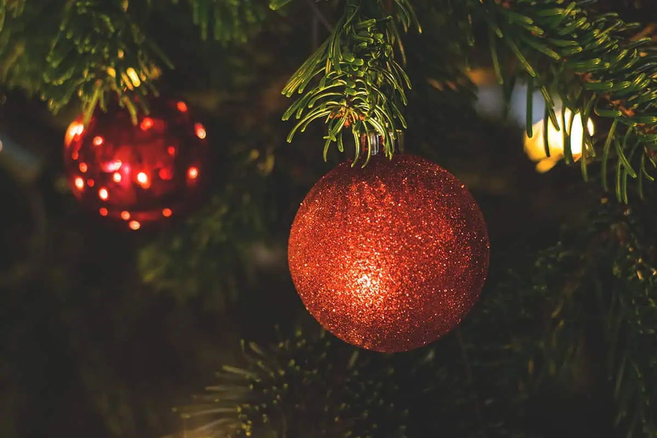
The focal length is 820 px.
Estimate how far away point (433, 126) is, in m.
0.327
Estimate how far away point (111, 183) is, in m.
0.311
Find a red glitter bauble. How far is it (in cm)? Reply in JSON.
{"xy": [388, 253], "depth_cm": 24.2}
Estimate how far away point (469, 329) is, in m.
0.328
